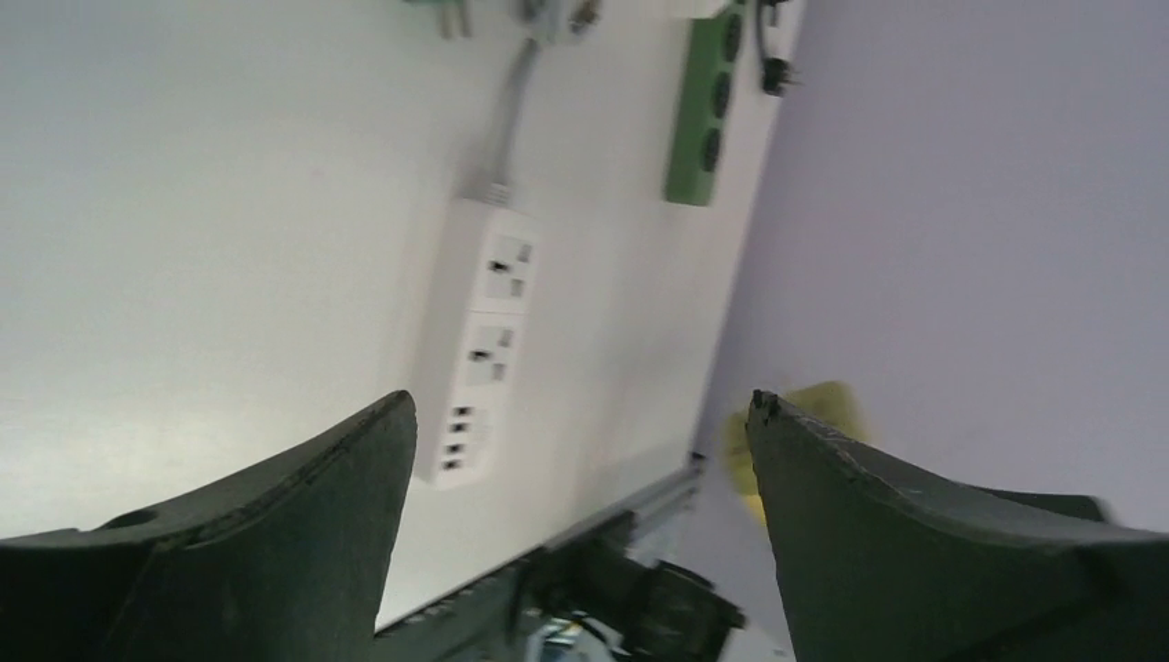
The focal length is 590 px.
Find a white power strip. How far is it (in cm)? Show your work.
Position in the image: (484, 265)
Edge pixels: (443, 487), (497, 207)
Span in pixels = sqrt((497 - 443)**2 + (487 - 207)**2) = 285 px
Physical span ~ 15.5 cm
Distance = focal length * physical span / span in pixels = 590 * 15.5 / 285 = 32.1 cm
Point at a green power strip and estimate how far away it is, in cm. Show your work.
Position in the image: (716, 33)
Edge pixels: (680, 95), (729, 105)
Span in pixels = sqrt((729 - 680)**2 + (105 - 95)**2) = 50 px
Physical span ~ 4.3 cm
Distance = focal length * physical span / span in pixels = 590 * 4.3 / 50 = 50.7 cm
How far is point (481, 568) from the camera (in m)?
0.436
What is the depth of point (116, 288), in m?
0.200
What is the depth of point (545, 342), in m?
0.427
